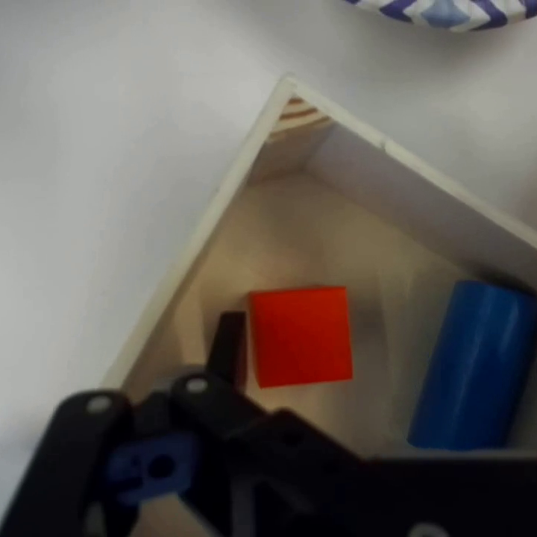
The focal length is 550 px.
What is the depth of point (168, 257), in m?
0.195
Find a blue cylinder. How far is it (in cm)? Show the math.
Pixel: (476, 377)
Endpoints: (431, 358), (523, 386)
Span in the image = sqrt((523 - 431)^2 + (386 - 358)^2) = 96 px
Real span ≈ 3.1 cm
Depth = focal length * real span / span in the image = 550 * 3.1 / 96 = 17.8 cm
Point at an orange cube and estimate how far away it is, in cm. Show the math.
Pixel: (297, 315)
Endpoints: (296, 289), (305, 384)
Span in the image = sqrt((305 - 296)^2 + (384 - 289)^2) = 95 px
Real span ≈ 3.0 cm
Depth = focal length * real span / span in the image = 550 * 3.0 / 95 = 17.4 cm
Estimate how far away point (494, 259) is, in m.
0.179
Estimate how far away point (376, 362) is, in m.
0.202
